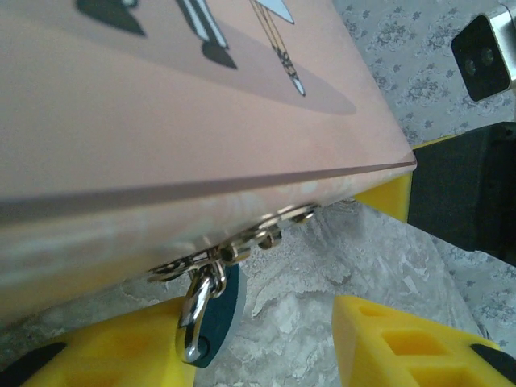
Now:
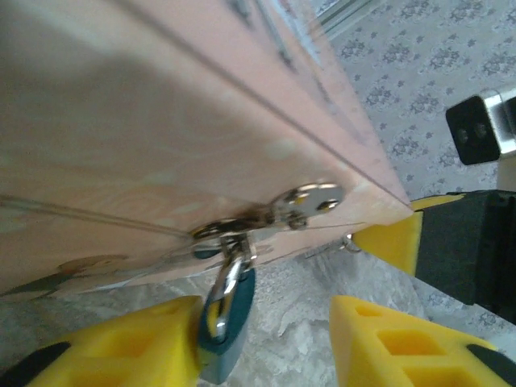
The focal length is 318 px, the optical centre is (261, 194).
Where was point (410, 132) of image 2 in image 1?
[428, 72]
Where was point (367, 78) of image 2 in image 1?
[377, 14]
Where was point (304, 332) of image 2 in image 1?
[288, 308]
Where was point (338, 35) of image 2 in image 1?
out of view
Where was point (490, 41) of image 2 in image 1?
out of view
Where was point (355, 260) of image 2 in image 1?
[361, 220]
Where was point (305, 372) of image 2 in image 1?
[287, 353]
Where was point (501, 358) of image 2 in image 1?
on the gripper
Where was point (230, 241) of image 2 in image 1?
moved
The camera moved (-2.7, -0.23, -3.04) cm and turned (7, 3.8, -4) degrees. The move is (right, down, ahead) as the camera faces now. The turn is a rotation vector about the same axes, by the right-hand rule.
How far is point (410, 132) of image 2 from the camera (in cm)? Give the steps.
Same point in image 1: (428, 72)
Lens distortion: small
Without the rotation = (428, 72) rotated by (-7, -3.8, 4) degrees = (403, 128)
Disparity in x = 403 - 410 = -7 px, too small to triangulate
Depth by eye: about 61.6 cm
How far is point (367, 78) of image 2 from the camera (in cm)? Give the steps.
Same point in image 1: (377, 14)
Lens distortion: small
Without the rotation = (377, 14) rotated by (-7, -3.8, 4) degrees = (358, 72)
Disparity in x = 358 - 367 = -9 px, too small to triangulate
Depth by eye: about 64.9 cm
